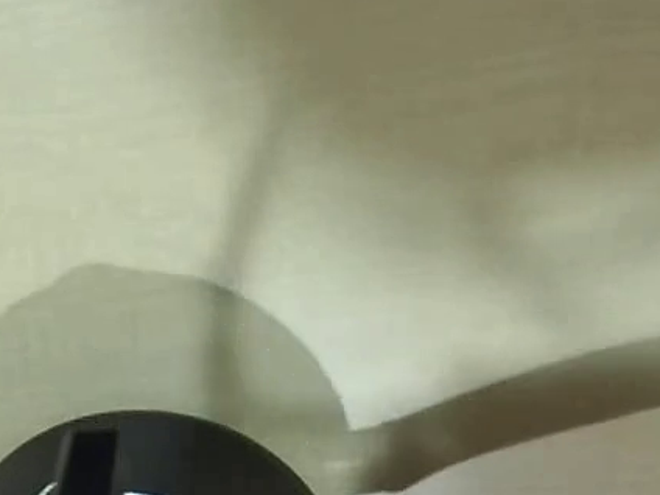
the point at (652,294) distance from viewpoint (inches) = 22
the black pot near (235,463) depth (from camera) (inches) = 21
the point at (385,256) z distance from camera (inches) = 21
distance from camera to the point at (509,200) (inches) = 21
